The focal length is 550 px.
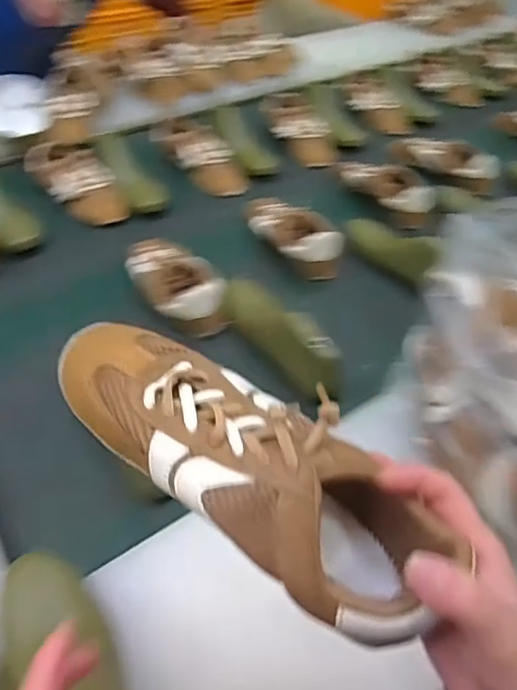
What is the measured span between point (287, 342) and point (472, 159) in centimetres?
63.6

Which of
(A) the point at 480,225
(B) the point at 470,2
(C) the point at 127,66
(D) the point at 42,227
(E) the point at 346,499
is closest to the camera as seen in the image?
(E) the point at 346,499

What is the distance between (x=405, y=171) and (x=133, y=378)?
84.2 centimetres

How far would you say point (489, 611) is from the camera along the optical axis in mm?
238

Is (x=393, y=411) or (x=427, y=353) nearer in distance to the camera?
(x=427, y=353)

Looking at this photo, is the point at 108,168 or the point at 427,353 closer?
the point at 427,353

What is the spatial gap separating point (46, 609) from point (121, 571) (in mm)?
65

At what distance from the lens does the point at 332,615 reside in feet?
0.829

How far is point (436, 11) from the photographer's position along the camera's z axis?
5.425 ft

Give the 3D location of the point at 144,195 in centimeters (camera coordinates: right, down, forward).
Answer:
(-20.9, -27.4, 99.0)

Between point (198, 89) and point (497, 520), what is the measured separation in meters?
1.115

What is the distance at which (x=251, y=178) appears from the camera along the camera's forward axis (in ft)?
3.594

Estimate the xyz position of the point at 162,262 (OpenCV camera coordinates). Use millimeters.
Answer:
(-142, -123, 811)

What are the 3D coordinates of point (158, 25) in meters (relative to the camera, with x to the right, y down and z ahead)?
(-0.245, -0.778, 1.294)

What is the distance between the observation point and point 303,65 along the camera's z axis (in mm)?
1354

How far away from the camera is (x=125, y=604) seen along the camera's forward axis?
19.30 inches

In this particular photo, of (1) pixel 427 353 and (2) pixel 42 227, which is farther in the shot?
(2) pixel 42 227

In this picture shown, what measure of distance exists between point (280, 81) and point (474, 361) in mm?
1056

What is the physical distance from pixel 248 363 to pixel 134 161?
0.491m

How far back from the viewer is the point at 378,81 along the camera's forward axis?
4.321 ft

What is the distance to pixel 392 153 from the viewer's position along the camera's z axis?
3.700ft

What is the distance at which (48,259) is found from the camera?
0.893 m

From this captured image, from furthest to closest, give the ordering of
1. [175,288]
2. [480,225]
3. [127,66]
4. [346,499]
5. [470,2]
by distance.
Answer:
[470,2], [127,66], [175,288], [480,225], [346,499]
